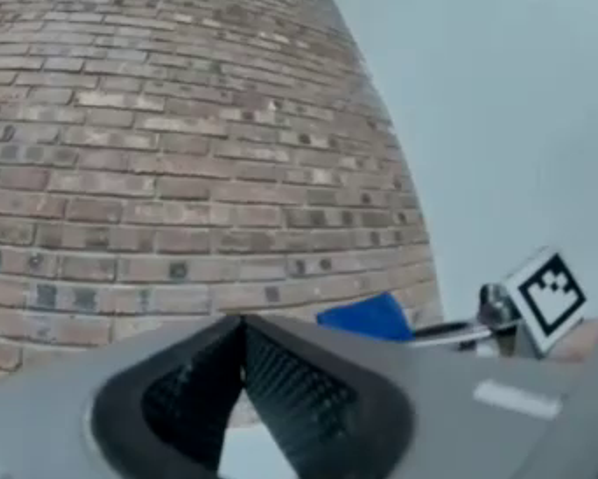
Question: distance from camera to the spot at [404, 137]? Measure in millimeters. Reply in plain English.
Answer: The distance between the lens and the spot at [404, 137] is 928 mm.

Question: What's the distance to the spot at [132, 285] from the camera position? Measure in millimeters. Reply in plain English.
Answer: The spot at [132, 285] lies at roughly 428 mm from the camera.

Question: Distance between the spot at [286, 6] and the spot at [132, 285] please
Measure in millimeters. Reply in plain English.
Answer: Straight-line distance, the spot at [286, 6] to the spot at [132, 285]: 1226 mm.

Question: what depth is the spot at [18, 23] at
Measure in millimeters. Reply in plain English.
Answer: The distance between the lens and the spot at [18, 23] is 314 mm.

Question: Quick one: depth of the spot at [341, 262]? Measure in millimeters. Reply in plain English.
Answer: The distance from the camera to the spot at [341, 262] is 677 mm.

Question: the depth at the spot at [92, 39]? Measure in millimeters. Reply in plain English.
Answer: Seen from the camera, the spot at [92, 39] lies at a depth of 440 mm.

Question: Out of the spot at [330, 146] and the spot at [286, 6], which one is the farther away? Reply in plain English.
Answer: Between the spot at [330, 146] and the spot at [286, 6], the one lying at greater depth is the spot at [286, 6].

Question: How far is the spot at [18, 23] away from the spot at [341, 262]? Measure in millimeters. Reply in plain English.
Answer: Measured point to point, the spot at [18, 23] and the spot at [341, 262] are 1167 mm apart.

